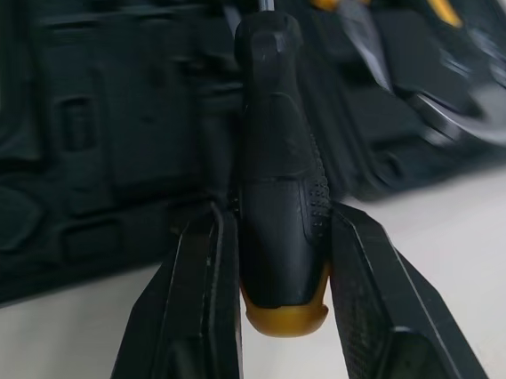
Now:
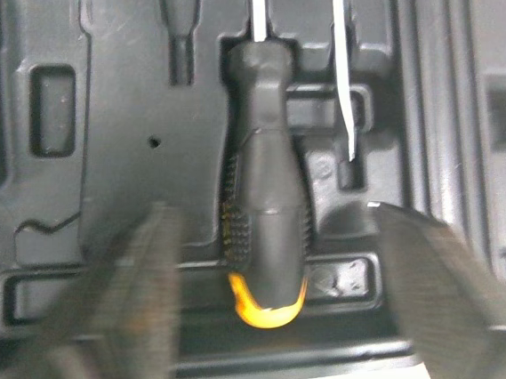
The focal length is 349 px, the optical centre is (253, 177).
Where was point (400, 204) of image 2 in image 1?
hidden
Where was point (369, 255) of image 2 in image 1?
hidden
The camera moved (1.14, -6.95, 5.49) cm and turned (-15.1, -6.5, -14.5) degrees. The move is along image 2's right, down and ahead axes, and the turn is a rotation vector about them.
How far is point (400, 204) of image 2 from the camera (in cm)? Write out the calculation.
Match in image 1: hidden, so can't triangulate
Depth ~ 11.0 cm
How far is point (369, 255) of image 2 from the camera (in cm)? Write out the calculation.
Match in image 1: hidden, so can't triangulate
Depth ~ 12.1 cm
